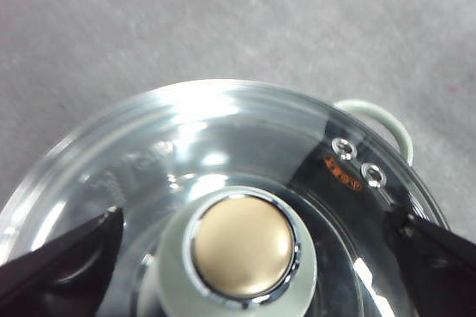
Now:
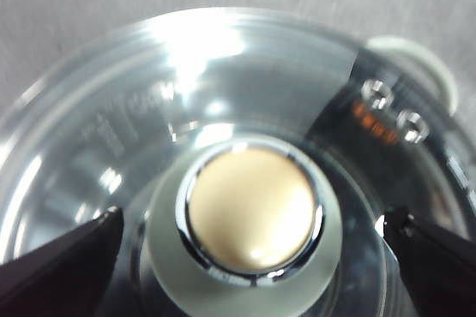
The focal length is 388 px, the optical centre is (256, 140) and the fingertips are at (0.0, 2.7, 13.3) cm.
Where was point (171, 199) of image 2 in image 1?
[178, 239]
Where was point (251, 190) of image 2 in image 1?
[243, 231]
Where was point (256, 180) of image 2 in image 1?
[246, 223]
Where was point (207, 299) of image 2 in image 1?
out of view
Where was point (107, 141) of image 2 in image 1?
[112, 193]
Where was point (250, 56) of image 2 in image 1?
[239, 117]
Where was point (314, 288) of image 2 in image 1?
[295, 312]
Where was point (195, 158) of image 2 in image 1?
[198, 205]
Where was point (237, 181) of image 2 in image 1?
[231, 223]
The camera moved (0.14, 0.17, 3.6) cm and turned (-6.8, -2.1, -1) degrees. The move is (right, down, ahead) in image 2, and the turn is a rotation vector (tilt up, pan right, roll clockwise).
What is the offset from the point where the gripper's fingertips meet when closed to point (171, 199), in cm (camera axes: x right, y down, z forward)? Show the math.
Same point in image 1: (178, 239)
Lens distortion: small
Without the rotation = (178, 239) rotated by (6.8, 2.1, 1) degrees = (193, 189)
Parallax in x = 193 - 171 = 22 px
Pixels from centre = 193 - 256 = -63 px
Depth = (focal length × move right - pixels from centre × move ahead) / parallax = (388 × 0.14 - (-63) × 3.6) / 22 = (54.32 - (-226.8)) / 22 = 281.12 / 22 = 12.8 cm
Right of the camera = (x - centre x) × depth / focal length = (171 - 256) × 12.8 / 388 = -2.8 cm
Down from the camera = (y - centre y) × depth / focal length = (199 - 140) × 12.8 / 388 = 1.9 cm
Offset = (right, down, depth) - fingertips = (-2.8, 1.9, 12.8) - (0.0, 2.7, 13.3) = (-2.8, -0.8, -0.5) cm
Between the fingers? maybe
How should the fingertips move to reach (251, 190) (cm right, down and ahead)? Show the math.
Same point in image 1: (243, 231)
Lens distortion: small
Without the rotation = (243, 231) rotated by (6.8, 2.1, 1) degrees = (256, 183)
Parallax in y = 183 - 190 = -7 px, too small to triangulate
Depth ≈ 12.0 cm
Right of the camera = (x - centre x) × depth / focal length = (251 - 256) × 12.0 / 388 = -0.2 cm
Down from the camera = (y - centre y) × depth / focal length = (190 - 140) × 12.0 / 388 = 1.5 cm
Offset = (right, down, depth) - fingertips = (-0.2, 1.5, 12.0) - (0.0, 2.7, 13.3) = (-0.2, -1.2, -1.3) cm
Between the fingers? maybe
